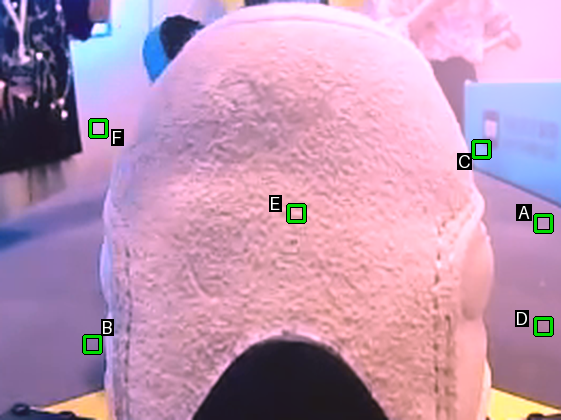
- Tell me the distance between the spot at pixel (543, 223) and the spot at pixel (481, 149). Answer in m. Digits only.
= 0.295
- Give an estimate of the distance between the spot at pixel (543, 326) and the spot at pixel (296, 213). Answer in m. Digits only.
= 0.206
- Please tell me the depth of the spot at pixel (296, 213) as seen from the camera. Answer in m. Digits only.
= 0.056
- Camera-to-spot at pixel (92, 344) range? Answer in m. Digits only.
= 0.205
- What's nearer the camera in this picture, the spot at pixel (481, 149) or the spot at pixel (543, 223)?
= spot at pixel (543, 223)
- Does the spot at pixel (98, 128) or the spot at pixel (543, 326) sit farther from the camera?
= spot at pixel (98, 128)
